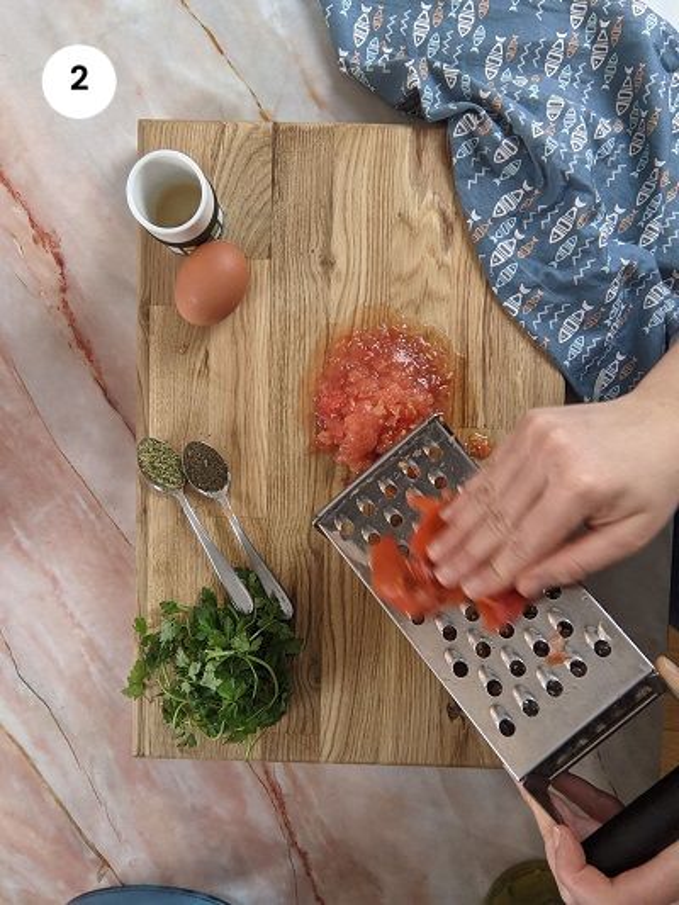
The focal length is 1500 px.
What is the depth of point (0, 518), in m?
1.124
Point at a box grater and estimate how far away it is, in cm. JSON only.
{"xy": [515, 654], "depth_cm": 87.7}
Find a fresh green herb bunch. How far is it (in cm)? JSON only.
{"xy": [216, 666], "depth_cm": 91.8}
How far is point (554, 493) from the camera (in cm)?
79.9
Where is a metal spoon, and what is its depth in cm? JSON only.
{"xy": [202, 537], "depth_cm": 97.0}
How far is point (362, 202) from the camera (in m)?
0.975
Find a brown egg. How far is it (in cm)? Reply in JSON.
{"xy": [211, 282], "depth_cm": 93.9}
